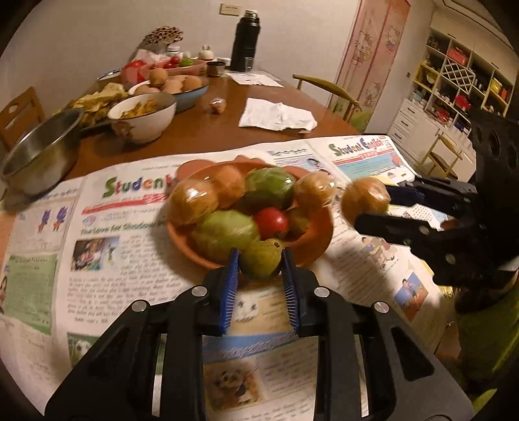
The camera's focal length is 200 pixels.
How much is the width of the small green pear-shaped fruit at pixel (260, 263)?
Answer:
around 2.4 cm
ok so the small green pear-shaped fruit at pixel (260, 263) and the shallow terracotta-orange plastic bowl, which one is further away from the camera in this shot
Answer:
the shallow terracotta-orange plastic bowl
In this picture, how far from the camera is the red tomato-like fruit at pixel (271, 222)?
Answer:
around 17.4 cm
